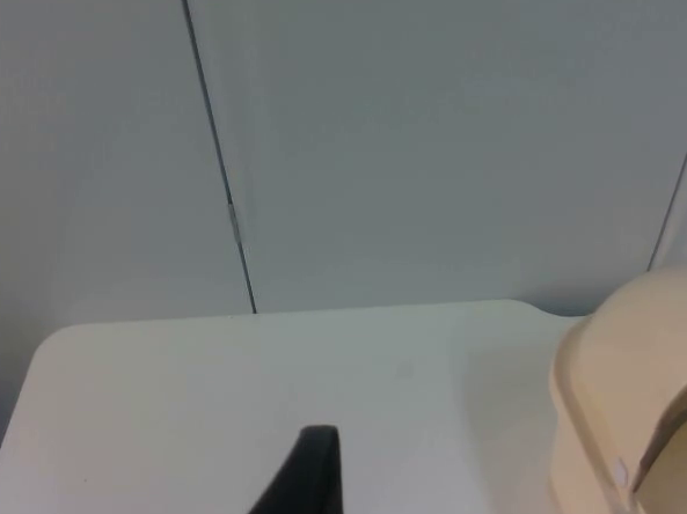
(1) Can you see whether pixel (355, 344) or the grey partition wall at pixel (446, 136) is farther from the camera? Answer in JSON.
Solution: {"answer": "pixel (355, 344)"}
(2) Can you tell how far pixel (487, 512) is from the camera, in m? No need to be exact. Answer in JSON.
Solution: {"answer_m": 0.55}
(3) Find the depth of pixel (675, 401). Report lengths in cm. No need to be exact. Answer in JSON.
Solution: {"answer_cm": 37}
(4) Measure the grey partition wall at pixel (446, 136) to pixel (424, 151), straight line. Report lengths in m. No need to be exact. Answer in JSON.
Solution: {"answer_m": 0.02}
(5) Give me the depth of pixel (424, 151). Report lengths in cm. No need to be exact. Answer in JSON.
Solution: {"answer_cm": 59}
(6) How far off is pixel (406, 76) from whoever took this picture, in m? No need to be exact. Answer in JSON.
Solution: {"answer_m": 0.55}
